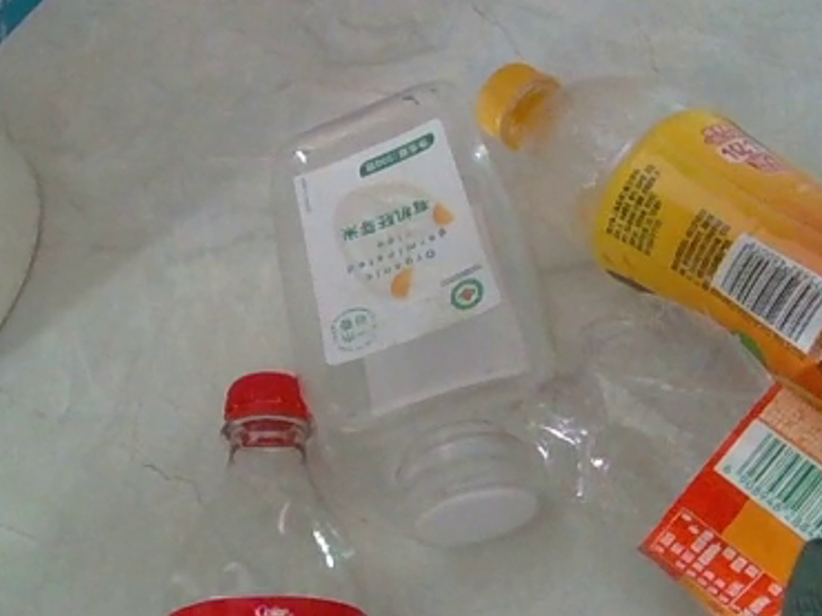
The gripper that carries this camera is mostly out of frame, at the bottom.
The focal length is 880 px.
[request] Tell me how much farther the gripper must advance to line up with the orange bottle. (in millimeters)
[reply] 141 millimetres
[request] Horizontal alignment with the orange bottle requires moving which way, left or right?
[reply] right
